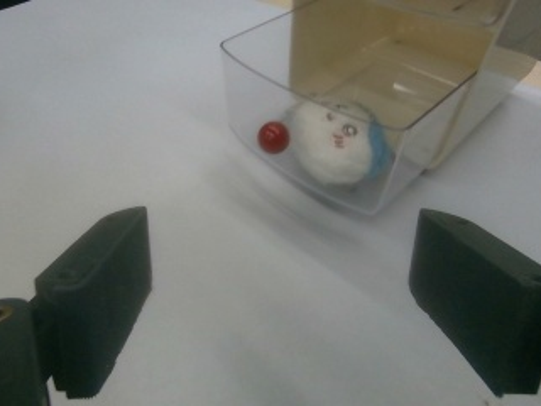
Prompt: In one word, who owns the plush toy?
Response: Unknown

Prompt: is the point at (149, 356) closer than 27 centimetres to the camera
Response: yes

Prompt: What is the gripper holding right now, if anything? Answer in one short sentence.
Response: The gripper is not holding anything.

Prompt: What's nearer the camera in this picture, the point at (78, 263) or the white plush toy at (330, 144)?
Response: the point at (78, 263)

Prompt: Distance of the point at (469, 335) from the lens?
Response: ~8.0 centimetres

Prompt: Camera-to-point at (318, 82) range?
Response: ~29.9 centimetres

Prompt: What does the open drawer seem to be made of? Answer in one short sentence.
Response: It seems to be made of clear plastic.

